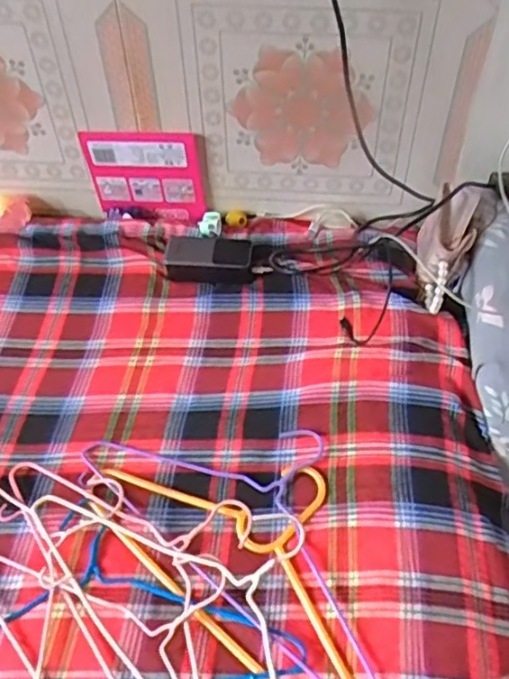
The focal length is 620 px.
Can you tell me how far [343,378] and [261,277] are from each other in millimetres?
201

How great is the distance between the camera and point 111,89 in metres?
0.876

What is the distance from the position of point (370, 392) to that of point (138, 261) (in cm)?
40.4

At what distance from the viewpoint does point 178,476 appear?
2.503ft

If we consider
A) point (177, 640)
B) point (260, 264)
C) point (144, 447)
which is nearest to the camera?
point (177, 640)

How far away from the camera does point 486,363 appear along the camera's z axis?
784 mm

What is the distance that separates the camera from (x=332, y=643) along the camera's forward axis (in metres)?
0.648

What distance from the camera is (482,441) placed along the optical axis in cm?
79.1

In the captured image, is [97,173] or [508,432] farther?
[97,173]

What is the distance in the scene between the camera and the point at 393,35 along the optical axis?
776 mm

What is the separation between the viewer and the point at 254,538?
71.9cm

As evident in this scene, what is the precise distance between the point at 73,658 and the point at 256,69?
72.9 centimetres

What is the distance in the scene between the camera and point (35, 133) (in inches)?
36.91

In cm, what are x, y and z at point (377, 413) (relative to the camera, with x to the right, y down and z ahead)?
(15.6, 9.3, 79.6)

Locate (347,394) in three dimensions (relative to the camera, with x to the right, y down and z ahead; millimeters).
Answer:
(119, 69, 805)

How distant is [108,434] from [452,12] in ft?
2.248

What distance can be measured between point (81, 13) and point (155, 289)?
38.3 cm

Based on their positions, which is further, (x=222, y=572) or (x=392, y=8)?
(x=392, y=8)

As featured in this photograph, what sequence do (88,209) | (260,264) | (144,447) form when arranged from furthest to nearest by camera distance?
(88,209) > (260,264) > (144,447)

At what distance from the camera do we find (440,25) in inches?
29.91

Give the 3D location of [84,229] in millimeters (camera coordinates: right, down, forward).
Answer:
(-266, -173, 977)

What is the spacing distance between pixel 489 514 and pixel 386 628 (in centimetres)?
19.8

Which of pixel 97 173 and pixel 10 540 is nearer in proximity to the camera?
pixel 10 540
